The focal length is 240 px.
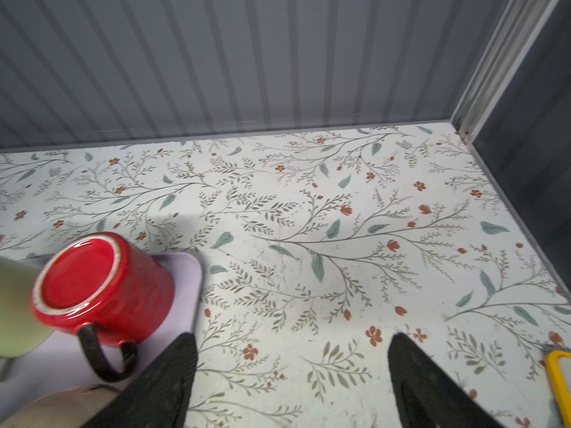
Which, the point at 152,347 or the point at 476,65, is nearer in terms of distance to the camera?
the point at 152,347

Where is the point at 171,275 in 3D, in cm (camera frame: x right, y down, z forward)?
(-13.9, 7.0, 30.0)

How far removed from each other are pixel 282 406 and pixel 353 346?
8.4cm

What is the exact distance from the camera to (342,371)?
232 mm

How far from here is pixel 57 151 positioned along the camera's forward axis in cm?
46.4

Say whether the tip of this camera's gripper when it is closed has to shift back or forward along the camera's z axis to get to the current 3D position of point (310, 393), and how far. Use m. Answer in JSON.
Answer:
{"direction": "forward", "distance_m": 0.130}

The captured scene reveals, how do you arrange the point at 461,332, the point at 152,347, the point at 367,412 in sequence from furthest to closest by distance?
1. the point at 152,347
2. the point at 461,332
3. the point at 367,412

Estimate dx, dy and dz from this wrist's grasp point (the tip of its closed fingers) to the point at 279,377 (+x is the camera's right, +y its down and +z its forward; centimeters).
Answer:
(-0.7, 9.9, 13.9)

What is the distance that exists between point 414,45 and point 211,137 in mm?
365

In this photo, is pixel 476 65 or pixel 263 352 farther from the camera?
pixel 476 65

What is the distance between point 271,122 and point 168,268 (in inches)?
12.00

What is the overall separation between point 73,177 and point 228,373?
41.0 cm

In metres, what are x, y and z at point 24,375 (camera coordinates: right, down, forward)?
(-0.268, 0.156, 0.258)

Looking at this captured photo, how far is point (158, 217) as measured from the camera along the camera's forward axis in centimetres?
35.7

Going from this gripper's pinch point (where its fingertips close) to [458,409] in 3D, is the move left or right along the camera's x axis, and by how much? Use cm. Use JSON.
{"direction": "right", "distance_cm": 4.0}

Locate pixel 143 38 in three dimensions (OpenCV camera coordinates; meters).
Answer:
(-0.210, -0.245, 0.358)

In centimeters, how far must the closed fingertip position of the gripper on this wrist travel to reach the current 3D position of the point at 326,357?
17.2

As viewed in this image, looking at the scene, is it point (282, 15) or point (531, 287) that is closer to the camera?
point (531, 287)

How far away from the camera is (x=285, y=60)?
37.6cm

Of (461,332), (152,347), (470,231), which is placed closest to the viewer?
(461,332)

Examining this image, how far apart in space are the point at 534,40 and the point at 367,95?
0.22 m

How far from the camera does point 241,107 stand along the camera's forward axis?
17.35 inches

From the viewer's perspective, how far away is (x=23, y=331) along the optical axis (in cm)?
25.6

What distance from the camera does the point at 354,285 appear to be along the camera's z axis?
0.28 m

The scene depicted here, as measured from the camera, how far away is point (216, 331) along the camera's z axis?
26.4cm

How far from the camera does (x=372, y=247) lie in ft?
0.98

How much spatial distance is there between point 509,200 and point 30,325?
63.8cm
